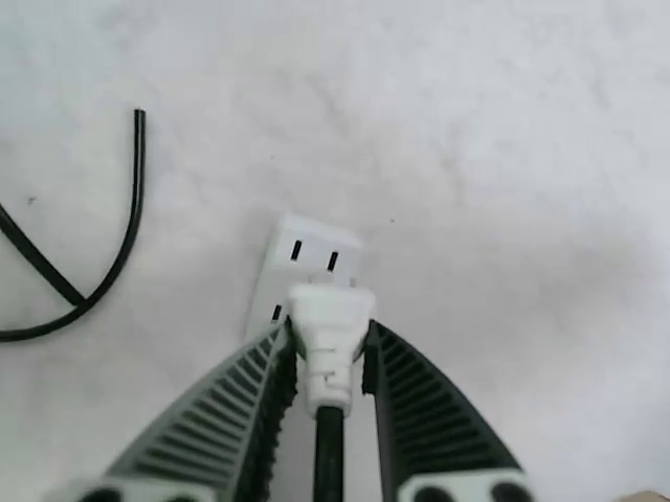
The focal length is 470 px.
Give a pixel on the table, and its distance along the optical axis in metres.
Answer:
(503,157), 0.173 metres

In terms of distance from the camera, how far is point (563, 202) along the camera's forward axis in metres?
0.177

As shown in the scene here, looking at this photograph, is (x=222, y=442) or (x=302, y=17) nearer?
(x=222, y=442)

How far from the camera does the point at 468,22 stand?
16.7 centimetres

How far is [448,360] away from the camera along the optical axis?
0.594 ft

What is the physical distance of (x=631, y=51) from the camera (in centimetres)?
17.2

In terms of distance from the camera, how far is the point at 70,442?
6.91 inches

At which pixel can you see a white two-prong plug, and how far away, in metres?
(332, 327), 0.119 metres

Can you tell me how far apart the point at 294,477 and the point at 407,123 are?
0.140 meters

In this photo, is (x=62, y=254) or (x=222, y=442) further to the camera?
(x=62, y=254)

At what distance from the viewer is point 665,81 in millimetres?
174

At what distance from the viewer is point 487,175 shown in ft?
0.569

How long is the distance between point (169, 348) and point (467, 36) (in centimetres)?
15.5

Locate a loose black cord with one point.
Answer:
(134, 200)

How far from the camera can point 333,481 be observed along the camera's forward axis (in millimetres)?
97

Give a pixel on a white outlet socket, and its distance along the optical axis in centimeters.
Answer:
[306, 256], 15.2 centimeters

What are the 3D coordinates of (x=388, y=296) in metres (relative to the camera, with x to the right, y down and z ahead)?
(0.020, 0.017, 0.176)

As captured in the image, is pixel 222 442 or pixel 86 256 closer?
pixel 222 442

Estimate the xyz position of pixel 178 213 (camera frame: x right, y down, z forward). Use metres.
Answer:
(-0.056, -0.013, 0.168)

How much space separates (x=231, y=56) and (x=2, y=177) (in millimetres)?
89

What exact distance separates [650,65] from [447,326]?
12.2 cm
